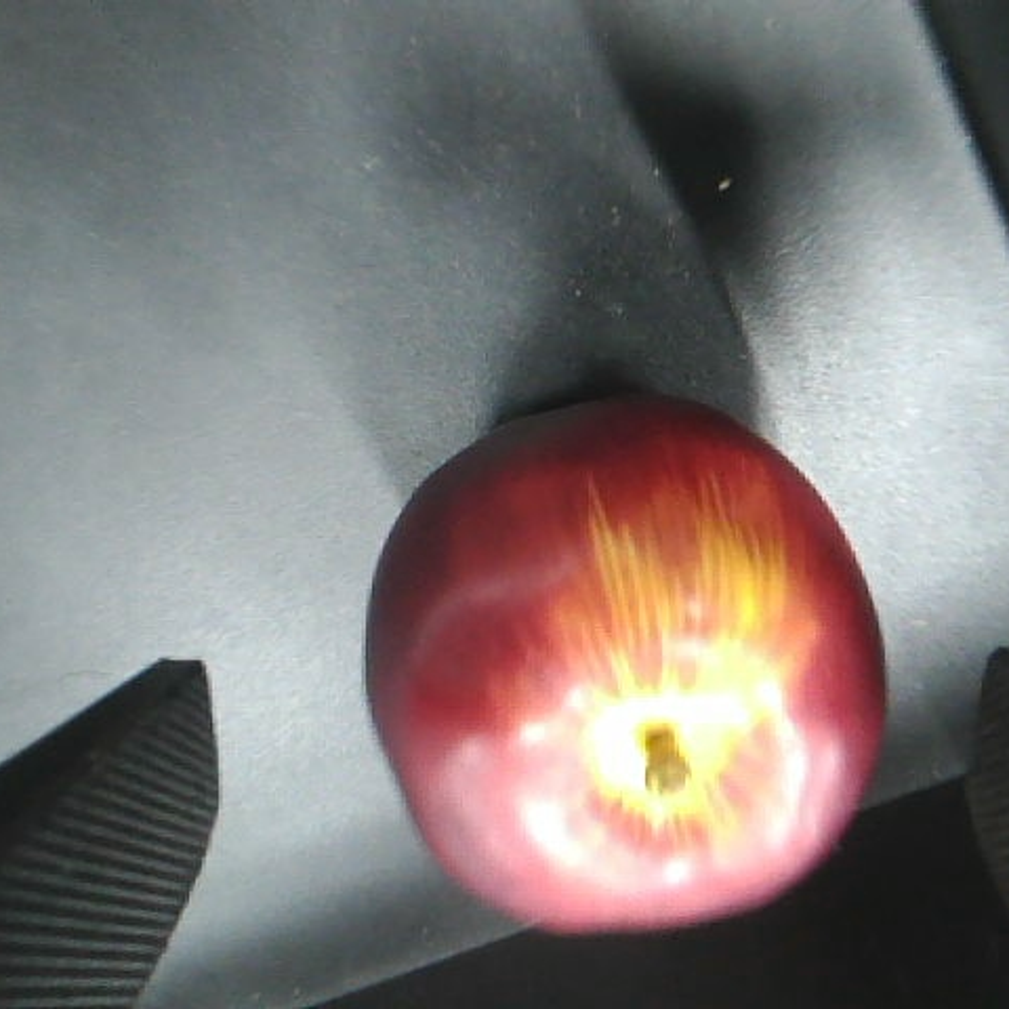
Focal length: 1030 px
| Euclidean distance the black tray at pixel (236, 318) to the dark red apple at pixel (629, 665) | 98 mm |
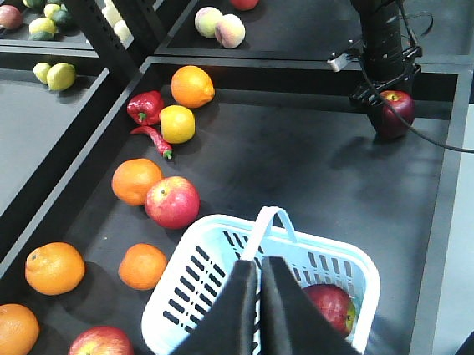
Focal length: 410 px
| Euclidean distance the red pepper at pixel (145, 107) to the red apple at pixel (171, 202) | 316 mm |
